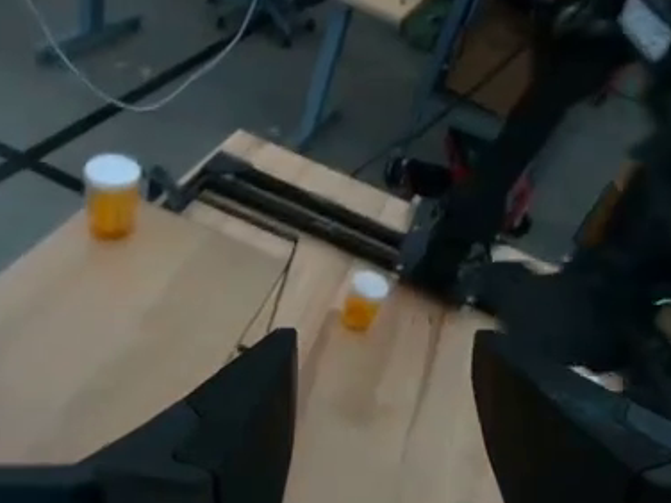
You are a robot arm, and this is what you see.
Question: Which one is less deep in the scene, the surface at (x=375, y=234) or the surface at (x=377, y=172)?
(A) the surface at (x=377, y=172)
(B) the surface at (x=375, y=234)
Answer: (B) the surface at (x=375, y=234)

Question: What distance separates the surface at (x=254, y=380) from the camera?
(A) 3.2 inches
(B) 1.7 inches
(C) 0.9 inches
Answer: (A) 3.2 inches

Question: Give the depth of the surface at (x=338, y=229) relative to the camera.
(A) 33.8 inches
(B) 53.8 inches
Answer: (A) 33.8 inches

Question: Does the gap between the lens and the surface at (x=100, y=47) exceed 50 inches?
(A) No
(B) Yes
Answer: (B) Yes

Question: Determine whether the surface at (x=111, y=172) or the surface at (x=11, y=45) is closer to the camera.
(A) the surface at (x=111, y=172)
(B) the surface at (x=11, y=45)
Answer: (A) the surface at (x=111, y=172)

